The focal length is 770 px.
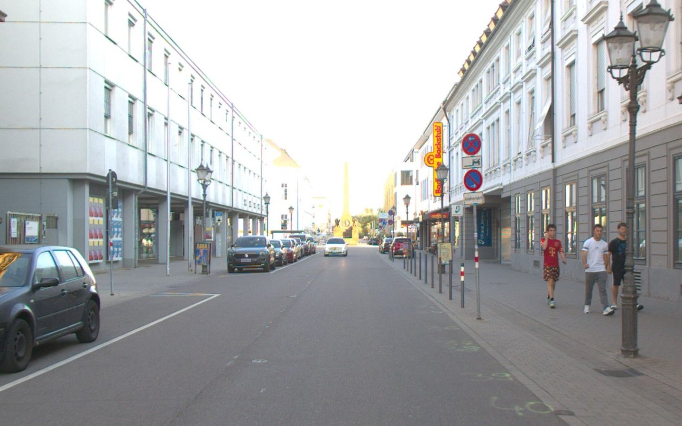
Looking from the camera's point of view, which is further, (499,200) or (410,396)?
(499,200)

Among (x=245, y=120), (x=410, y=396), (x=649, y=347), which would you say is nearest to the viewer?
(x=410, y=396)

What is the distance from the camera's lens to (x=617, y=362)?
968 cm

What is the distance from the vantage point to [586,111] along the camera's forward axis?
935 inches

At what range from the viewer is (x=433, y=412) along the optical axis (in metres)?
6.79

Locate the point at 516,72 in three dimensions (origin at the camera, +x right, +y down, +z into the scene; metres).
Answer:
(7.92, -6.04, 34.26)

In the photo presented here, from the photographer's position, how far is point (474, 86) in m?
46.6

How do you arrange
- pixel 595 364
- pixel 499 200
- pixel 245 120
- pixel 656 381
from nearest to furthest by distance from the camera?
pixel 656 381, pixel 595 364, pixel 499 200, pixel 245 120

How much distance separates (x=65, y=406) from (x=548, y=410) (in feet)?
14.7

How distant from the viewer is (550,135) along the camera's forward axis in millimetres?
29061

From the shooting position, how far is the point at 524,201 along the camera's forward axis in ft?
106

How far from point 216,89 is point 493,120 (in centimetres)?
2296

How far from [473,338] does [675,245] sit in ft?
25.3

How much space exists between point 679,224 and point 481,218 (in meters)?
33.8

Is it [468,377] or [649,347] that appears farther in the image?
[649,347]

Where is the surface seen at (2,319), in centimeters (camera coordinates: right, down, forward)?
(-382, 115, 886)

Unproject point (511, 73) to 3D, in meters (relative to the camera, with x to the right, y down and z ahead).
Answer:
(7.95, -6.24, 35.53)

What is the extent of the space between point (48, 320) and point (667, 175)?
45.2 feet

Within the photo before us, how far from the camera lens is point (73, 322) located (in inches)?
425

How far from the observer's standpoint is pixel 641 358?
9861 mm

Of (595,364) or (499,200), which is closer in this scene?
(595,364)

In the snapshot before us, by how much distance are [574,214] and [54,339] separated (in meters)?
19.2

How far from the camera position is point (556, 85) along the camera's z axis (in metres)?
27.4
